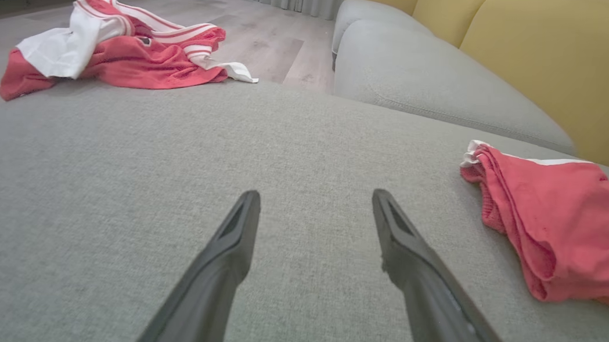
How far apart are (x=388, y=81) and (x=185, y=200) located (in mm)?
587

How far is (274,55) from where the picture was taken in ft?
5.964

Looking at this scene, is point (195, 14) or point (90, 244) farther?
point (195, 14)

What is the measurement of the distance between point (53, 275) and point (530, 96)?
3.907 feet

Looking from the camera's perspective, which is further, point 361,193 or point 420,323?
point 361,193

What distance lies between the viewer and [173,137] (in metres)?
0.268

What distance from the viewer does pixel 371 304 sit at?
0.175 metres

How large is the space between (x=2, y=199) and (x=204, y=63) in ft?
0.889

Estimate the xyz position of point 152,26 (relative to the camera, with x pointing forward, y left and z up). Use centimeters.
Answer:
(41.4, 22.0, 21.0)

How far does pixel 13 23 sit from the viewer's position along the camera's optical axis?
1438 mm

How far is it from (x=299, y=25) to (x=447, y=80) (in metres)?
2.426

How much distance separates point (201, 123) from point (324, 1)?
3663 millimetres

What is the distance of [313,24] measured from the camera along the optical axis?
2993 mm

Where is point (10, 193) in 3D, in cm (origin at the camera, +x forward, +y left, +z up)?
(19.3, 20.3, -1.6)

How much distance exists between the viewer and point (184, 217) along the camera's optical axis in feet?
0.656

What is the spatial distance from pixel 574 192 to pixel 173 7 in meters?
2.818

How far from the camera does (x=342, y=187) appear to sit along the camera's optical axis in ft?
0.817

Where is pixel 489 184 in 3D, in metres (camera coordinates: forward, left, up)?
(0.235, -0.159, -0.012)

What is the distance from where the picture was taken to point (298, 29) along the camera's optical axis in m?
2.630

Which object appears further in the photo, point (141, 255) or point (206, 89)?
point (206, 89)

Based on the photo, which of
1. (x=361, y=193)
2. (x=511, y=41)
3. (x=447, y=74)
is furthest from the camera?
(x=511, y=41)

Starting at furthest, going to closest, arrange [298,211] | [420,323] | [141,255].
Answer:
1. [298,211]
2. [141,255]
3. [420,323]

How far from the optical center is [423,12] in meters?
2.210
